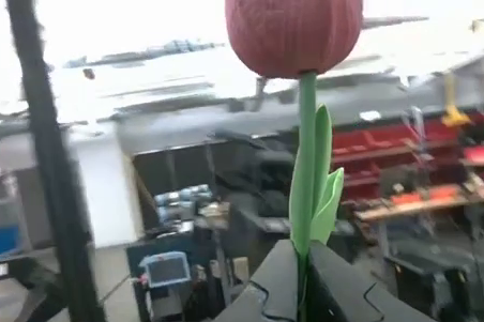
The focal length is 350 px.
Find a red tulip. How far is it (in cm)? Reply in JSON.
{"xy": [293, 36], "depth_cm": 8.9}
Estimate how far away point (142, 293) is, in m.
2.567
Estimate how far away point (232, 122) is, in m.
4.799
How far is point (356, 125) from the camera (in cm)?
449.2
